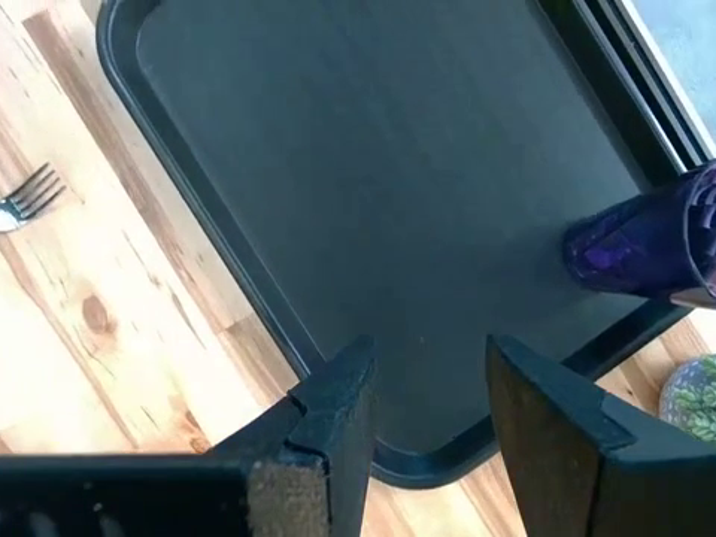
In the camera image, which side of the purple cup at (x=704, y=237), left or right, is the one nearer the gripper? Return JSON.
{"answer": "left"}
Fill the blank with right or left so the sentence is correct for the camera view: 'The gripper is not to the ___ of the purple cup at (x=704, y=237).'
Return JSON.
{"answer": "right"}
